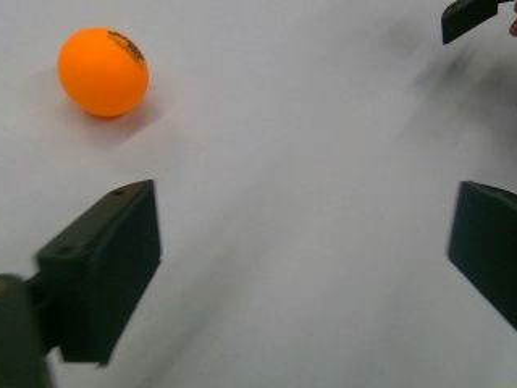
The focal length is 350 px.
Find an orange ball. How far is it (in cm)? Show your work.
Location: (102, 68)
Edge pixels: (73, 101), (132, 43)
Size in the image = √((132 - 73)² + (101 - 43)²) = 83 px
Actual size ≈ 3.8 cm
Depth = focal length · actual size / size in the image = 350 · 3.8 / 83 = 16.0 cm
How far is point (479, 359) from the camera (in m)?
0.170
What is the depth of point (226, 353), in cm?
14.3
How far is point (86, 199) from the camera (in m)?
0.158
